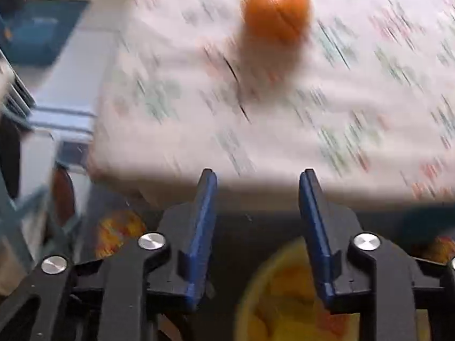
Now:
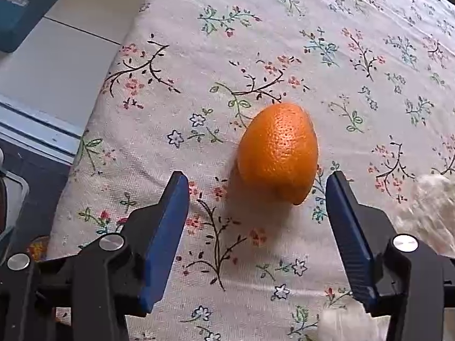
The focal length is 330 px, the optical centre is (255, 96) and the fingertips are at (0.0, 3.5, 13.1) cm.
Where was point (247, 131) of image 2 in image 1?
[248, 1]
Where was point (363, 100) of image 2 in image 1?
out of view
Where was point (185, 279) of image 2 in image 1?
[211, 116]
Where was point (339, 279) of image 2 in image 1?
[360, 104]
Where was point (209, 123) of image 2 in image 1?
[218, 5]
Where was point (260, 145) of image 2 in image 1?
[257, 1]
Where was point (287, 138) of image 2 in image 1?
out of view
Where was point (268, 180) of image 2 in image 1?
[270, 26]
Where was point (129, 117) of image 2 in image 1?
[152, 14]
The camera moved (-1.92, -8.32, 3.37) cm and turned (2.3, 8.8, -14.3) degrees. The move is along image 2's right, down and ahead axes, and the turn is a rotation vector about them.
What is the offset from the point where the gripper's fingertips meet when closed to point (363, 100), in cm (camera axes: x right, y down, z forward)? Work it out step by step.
Match in image 1: out of view, so can't triangulate
Depth ≈ 27.2 cm
Right of the camera ≈ 9.3 cm
Down from the camera ≈ 0.4 cm
From the fingertips = (right, down, depth) - fingertips = (9.3, 0.4, 27.2) - (0.0, 3.5, 13.1) = (9.3, -3.1, 14.1) cm
Between the fingers? no
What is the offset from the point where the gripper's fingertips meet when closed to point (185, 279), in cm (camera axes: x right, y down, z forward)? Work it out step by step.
Match in image 1: (211, 116)
Lens distortion: too large to triangulate
Depth ≈ 14.4 cm
Right of the camera ≈ -3.5 cm
Down from the camera ≈ 9.1 cm
From the fingertips = (right, down, depth) - fingertips = (-3.5, 9.1, 14.4) - (0.0, 3.5, 13.1) = (-3.5, 5.6, 1.3) cm
Between the fingers? no
